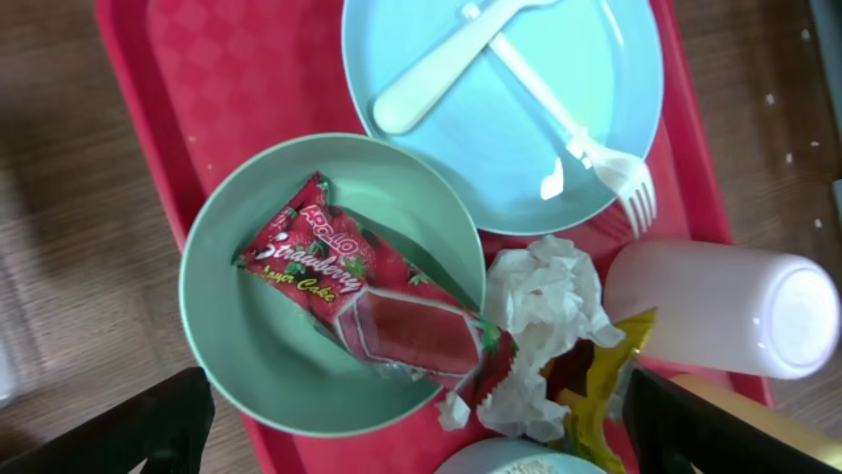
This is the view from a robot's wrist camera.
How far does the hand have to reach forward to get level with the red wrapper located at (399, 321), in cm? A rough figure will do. approximately 6 centimeters
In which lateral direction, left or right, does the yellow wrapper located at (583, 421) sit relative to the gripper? right
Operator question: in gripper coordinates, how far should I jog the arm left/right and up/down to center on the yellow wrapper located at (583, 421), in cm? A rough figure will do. right: 8 centimeters, down: 10 centimeters
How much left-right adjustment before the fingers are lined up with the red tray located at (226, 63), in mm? left: 91 millimeters
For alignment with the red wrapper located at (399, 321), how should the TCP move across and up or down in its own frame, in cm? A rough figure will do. left: 1 centimeter, down: 3 centimeters
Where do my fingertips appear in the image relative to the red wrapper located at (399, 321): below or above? below
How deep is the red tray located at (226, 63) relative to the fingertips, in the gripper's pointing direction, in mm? approximately 144 millimeters
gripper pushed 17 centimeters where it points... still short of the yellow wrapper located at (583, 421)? no
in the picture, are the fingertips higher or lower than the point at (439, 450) higher
